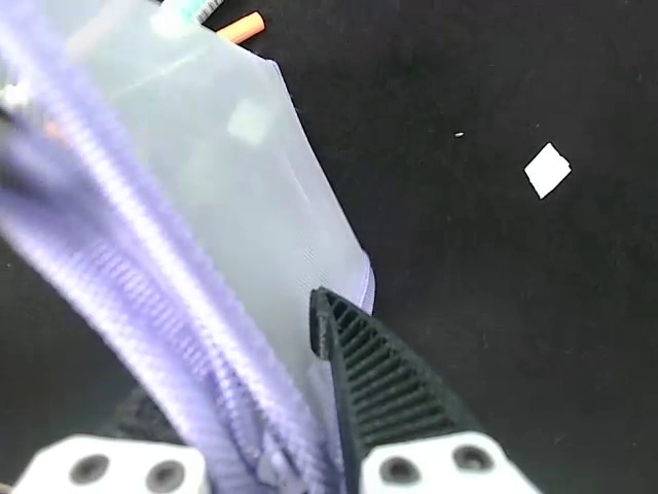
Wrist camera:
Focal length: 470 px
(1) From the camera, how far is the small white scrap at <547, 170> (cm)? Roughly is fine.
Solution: 27
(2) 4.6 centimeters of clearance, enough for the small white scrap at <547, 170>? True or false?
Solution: true
